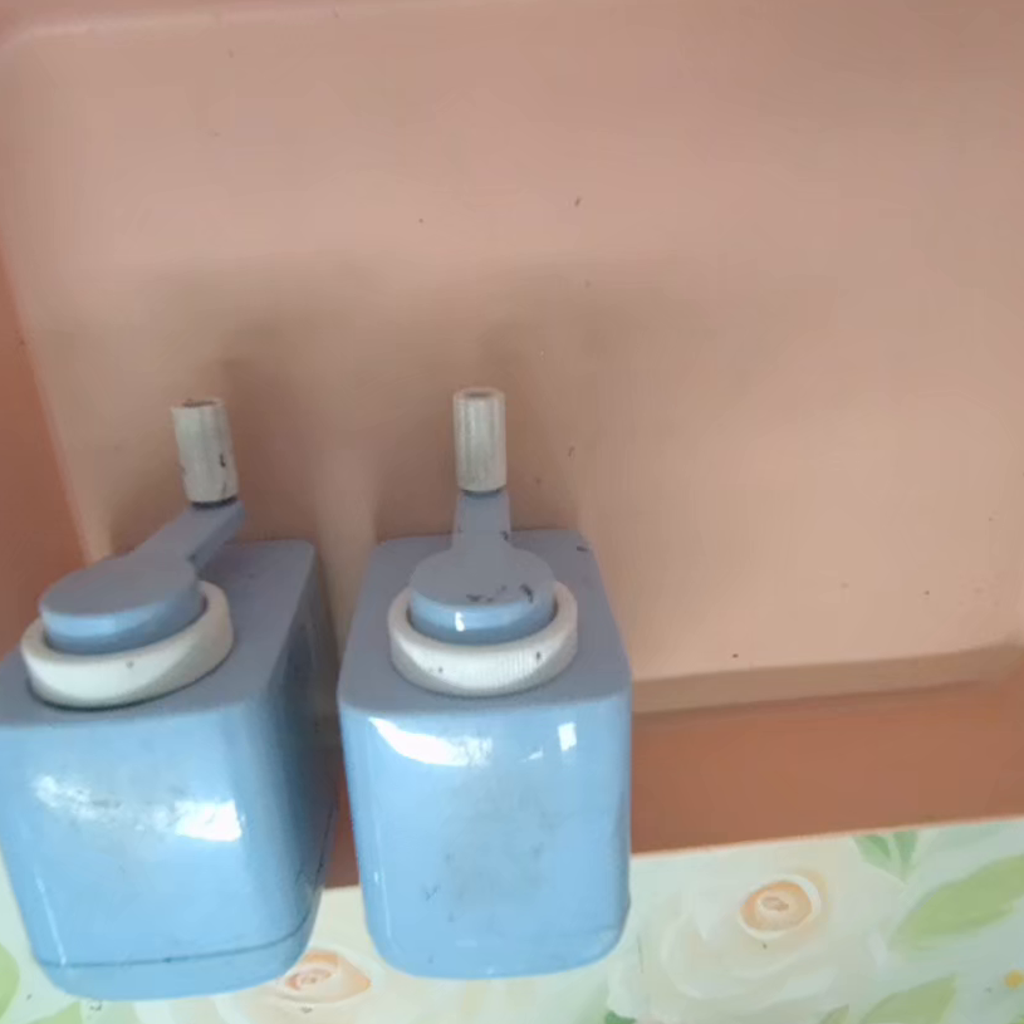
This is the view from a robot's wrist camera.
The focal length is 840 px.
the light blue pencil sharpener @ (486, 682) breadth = 51 millimetres
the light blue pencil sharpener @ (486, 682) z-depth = 144 millimetres
